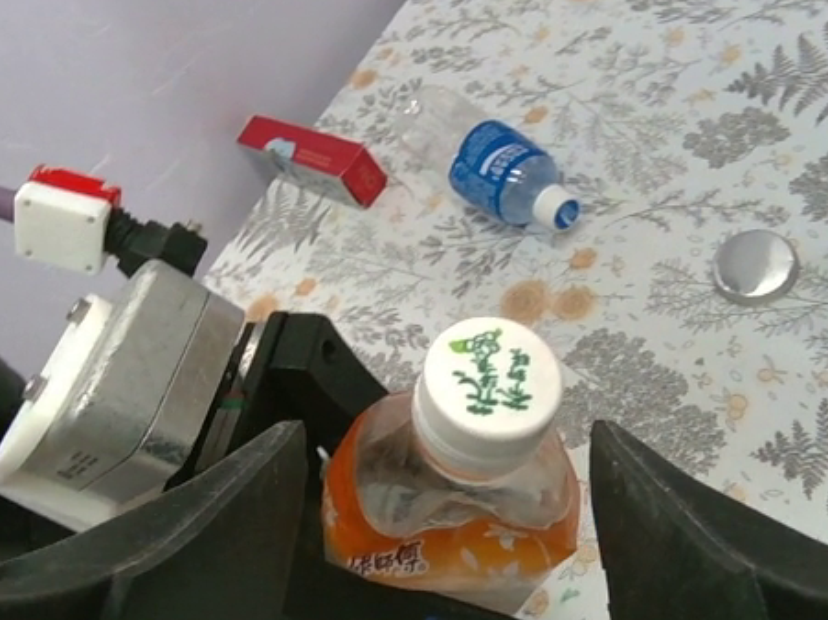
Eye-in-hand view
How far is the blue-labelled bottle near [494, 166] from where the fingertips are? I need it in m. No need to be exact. 0.44 m.
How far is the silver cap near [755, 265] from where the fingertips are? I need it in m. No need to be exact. 0.39 m.
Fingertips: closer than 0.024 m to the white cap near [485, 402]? Yes.
